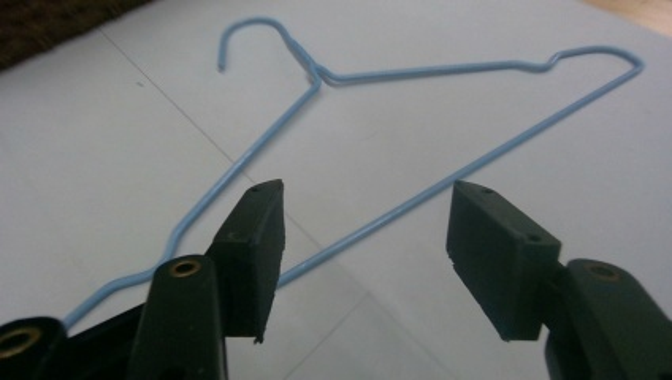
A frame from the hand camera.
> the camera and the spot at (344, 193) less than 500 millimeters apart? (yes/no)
yes
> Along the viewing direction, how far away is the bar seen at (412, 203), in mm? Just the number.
185
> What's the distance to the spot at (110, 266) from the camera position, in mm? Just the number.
169
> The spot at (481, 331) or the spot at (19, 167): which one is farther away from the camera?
spot at (19, 167)
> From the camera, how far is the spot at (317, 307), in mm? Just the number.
159
